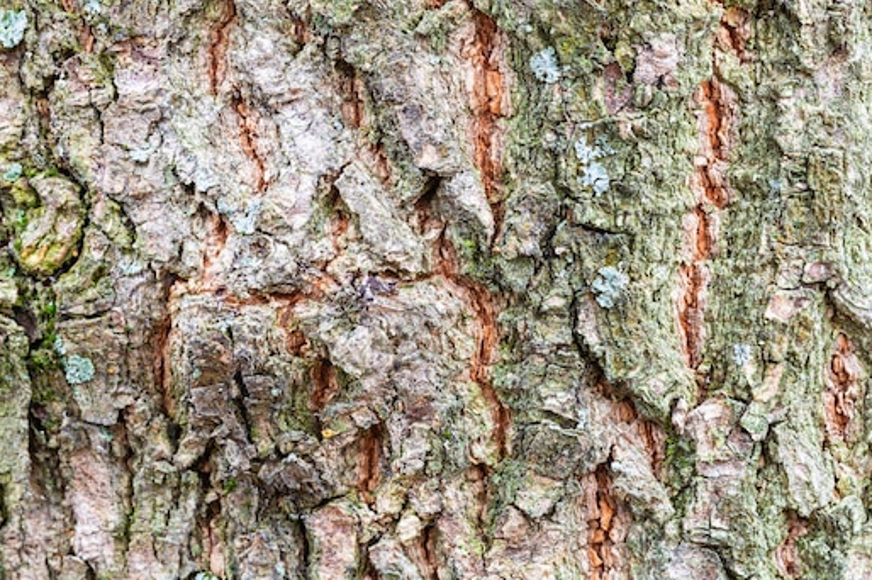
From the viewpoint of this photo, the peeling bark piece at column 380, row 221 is 555 mm away.
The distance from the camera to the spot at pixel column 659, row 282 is 556 mm.
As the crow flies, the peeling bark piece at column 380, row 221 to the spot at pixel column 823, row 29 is 182 mm.
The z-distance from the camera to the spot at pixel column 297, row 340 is 560 mm.
